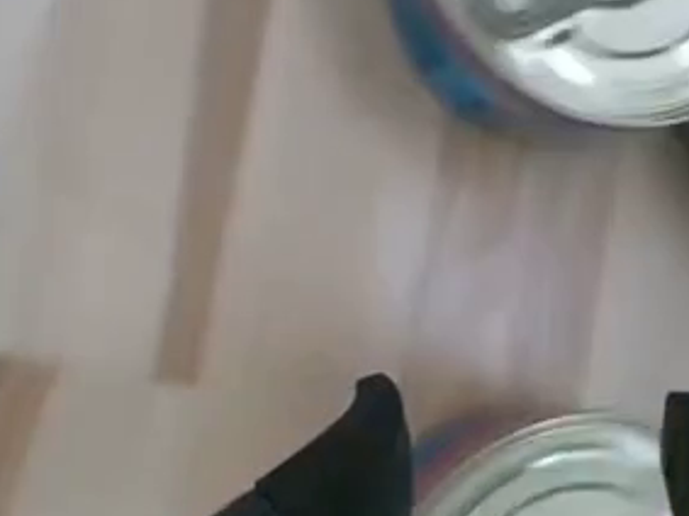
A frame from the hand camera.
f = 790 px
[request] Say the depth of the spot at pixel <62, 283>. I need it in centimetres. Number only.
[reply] 17.3
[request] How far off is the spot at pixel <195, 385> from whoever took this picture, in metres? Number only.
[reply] 0.175
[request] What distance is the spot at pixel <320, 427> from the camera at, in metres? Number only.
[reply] 0.178
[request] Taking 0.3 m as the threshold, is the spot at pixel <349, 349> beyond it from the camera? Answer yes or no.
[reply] No
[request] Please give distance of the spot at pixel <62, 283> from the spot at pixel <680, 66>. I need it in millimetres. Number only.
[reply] 133
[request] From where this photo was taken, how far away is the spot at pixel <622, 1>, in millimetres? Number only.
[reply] 150
